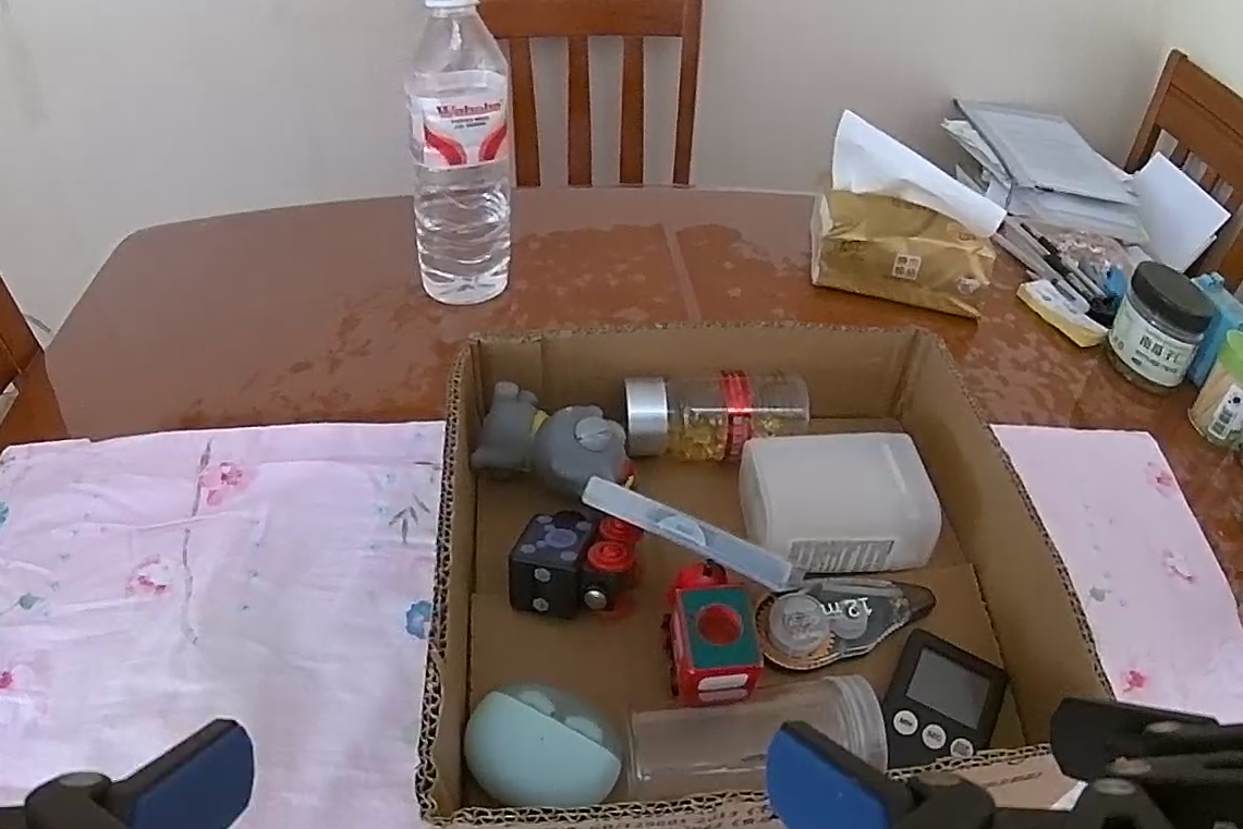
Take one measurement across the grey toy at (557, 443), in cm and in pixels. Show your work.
Real size ≈ 7.1 cm
Edge pixels: (484, 421), (631, 466)
Size in pixels = √((631 − 484)² + (466 − 421)²) = 154 px
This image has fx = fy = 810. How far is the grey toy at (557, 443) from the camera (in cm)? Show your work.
Depth = focal length × real size ÷ size in pixels = 810 × 7.1 ÷ 154 = 37.3 cm
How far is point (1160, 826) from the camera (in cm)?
6.8
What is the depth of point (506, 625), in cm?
34.7
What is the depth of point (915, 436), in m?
0.408
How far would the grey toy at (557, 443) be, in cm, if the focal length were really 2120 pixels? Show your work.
Depth = focal length × real size ÷ size in pixels = 2120 × 7.1 ÷ 154 = 97.7 cm
